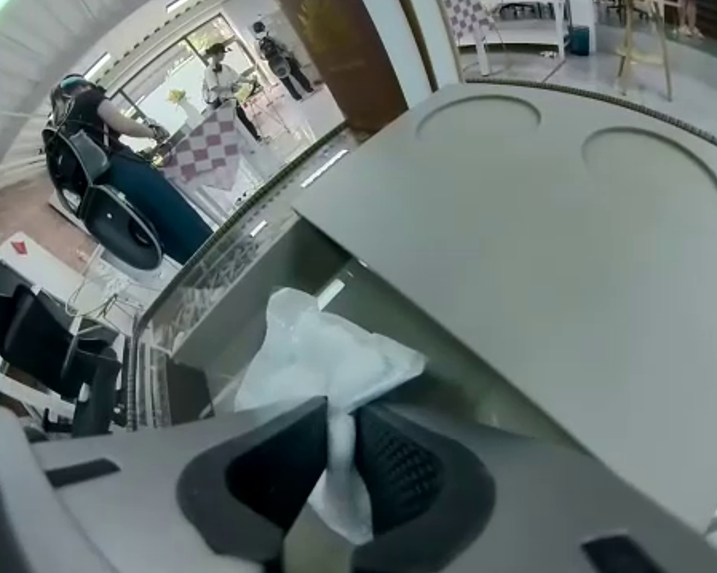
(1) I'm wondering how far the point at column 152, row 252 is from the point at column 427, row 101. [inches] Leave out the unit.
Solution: 47.5
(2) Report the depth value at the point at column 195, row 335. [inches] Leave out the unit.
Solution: 6.2
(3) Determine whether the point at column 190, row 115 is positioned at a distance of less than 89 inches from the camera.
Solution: yep
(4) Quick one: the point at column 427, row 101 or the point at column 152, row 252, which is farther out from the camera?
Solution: point at column 152, row 252
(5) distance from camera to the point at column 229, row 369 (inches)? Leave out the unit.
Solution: 6.7
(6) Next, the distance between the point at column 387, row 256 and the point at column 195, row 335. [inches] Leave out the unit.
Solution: 6.1
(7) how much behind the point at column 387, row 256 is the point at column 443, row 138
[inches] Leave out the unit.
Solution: 1.2
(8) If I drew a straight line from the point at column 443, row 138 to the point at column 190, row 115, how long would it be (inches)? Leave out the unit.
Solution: 77.9
